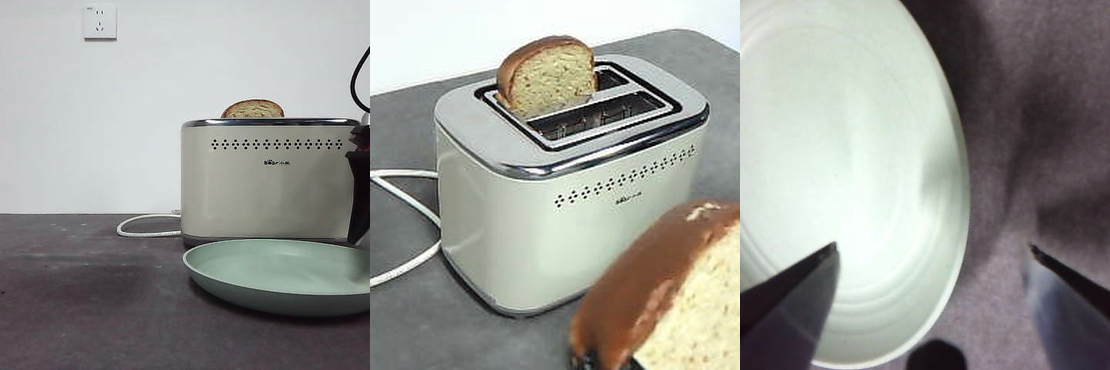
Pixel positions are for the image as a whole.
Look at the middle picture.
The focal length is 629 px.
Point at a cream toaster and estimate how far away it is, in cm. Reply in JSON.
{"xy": [572, 180], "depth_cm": 51.1}
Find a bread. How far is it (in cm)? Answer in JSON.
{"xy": [703, 317], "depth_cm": 15.2}
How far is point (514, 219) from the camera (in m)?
0.518
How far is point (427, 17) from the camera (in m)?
0.896
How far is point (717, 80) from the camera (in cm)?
108.8
